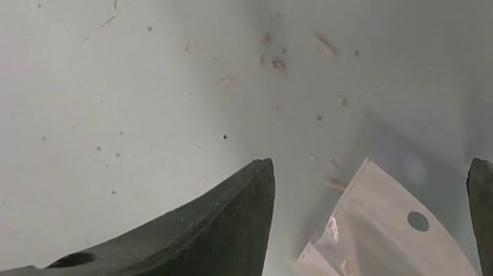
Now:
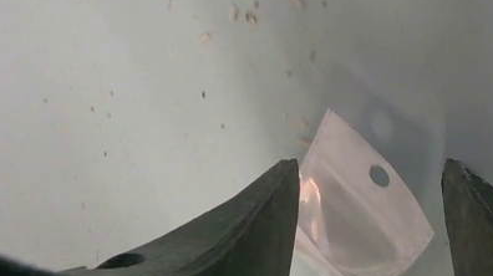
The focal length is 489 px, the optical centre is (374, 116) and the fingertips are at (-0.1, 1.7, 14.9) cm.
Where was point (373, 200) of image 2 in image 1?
[410, 242]
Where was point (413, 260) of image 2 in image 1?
out of view
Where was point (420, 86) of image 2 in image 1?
[455, 133]
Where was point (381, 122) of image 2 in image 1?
[414, 166]
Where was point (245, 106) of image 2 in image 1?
[271, 149]
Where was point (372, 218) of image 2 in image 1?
[409, 258]
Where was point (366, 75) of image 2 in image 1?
[400, 121]
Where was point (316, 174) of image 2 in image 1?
[349, 217]
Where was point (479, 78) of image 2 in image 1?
out of view
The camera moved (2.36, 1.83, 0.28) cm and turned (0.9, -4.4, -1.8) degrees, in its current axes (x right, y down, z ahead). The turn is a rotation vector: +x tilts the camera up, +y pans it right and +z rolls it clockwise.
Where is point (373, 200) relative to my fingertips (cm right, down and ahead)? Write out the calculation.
In image 1: (410, 242)
Lens distortion: small
Corrected for the turn = (410, 242) rotated by (-0.9, 4.4, 1.8) degrees = (444, 253)
Shift in x = 444 − 373 = 71 px
Pixels from centre = 444 − 374 = 70 px
Depth = (focal length × move right − pixels from centre × move ahead) ÷ shift = (489 × 2.36 − 70 × 0.28) ÷ 71 = (1154.04 − 19.6) ÷ 71 = 1134.44 ÷ 71 = 16.0 cm
Right of the camera = (x − centre x) × depth ÷ focal length = (373 − 374) × 16.0 ÷ 489 = 0.0 cm
Down from the camera = (y − centre y) × depth ÷ focal length = (200 − 116) × 16.0 ÷ 489 = 2.7 cm
Offset = (right, down, depth) − fingertips = (0.0, 2.7, 16.0) − (-0.1, 1.7, 14.9) = (0.1, 1.0, 1.1) cm
If I closed now, would that point be between the fingertips? maybe
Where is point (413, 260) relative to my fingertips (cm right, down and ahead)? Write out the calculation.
In image 1: out of view, so can't triangulate
Depth by eye ≈ 16.4 cm
Right of the camera = (x − centre x) × depth ÷ focal length = (413 − 374) × 16.4 ÷ 489 = 1.3 cm
Down from the camera = (y − centre y) × depth ÷ focal length = (260 − 116) × 16.4 ÷ 489 = 4.8 cm
Offset = (right, down, depth) − fingertips = (1.3, 4.8, 16.4) − (-0.1, 1.7, 14.9) = (1.4, 3.1, 1.5) cm
If I closed now, would that point be between the fingertips? no
